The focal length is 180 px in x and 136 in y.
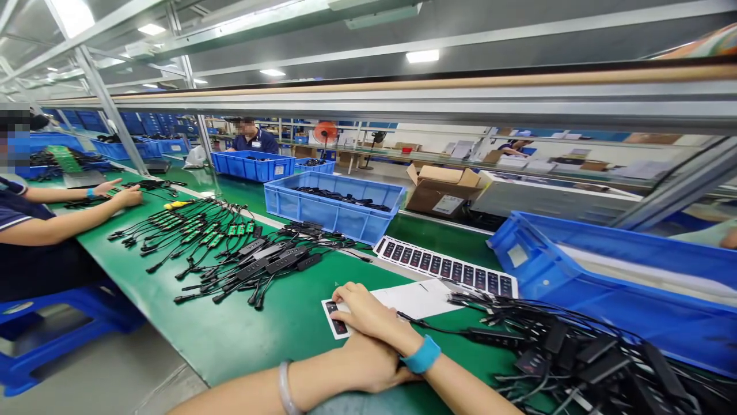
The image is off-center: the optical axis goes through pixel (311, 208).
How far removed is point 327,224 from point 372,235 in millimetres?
155

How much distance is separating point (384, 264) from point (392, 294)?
11.2 cm

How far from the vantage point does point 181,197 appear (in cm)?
90.4

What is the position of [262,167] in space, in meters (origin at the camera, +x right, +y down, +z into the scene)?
(-0.297, -0.327, 1.107)

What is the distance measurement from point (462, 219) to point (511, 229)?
11.05 inches

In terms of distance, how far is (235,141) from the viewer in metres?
1.94

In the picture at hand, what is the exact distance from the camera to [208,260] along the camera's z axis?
48.2 centimetres

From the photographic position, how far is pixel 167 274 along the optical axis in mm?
436

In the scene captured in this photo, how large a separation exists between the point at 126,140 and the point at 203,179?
0.66m

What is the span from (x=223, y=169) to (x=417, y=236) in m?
1.33

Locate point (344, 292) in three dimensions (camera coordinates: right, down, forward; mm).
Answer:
(66, 223, 361)

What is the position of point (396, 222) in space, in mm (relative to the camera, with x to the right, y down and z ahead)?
(417, 91, 897)

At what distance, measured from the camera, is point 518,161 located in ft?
11.50

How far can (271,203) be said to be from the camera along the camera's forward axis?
732 millimetres

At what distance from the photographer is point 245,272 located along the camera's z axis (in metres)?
0.42

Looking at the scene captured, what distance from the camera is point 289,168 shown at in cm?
132.0

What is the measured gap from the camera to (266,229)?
2.085ft

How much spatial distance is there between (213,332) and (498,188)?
1.05m
